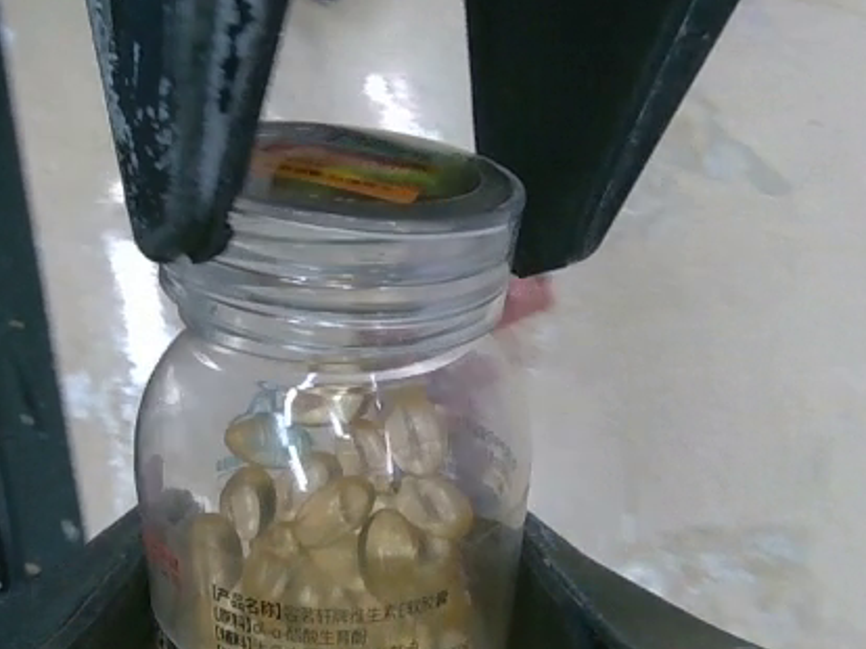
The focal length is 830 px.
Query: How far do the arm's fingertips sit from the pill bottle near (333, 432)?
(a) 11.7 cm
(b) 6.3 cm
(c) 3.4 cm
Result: b
